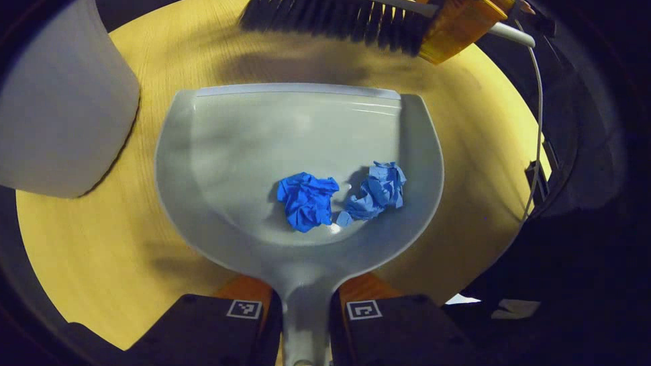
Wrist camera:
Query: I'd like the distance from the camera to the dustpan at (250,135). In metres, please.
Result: 0.142 m
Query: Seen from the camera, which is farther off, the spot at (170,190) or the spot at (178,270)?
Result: the spot at (178,270)
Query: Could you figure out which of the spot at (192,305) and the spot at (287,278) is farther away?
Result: the spot at (287,278)
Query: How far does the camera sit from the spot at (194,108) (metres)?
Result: 0.132 m
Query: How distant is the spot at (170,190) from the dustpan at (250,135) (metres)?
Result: 0.071 m
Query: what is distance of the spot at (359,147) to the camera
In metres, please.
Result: 0.157 m
